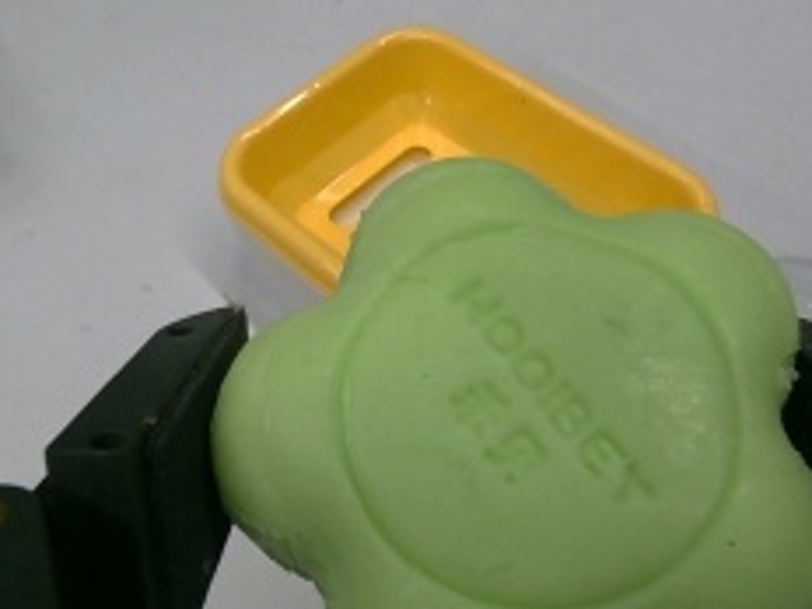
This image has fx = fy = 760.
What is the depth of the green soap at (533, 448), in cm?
7.5
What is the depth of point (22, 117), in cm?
29.6
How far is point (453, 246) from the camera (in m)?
0.075
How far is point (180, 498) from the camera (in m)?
0.073
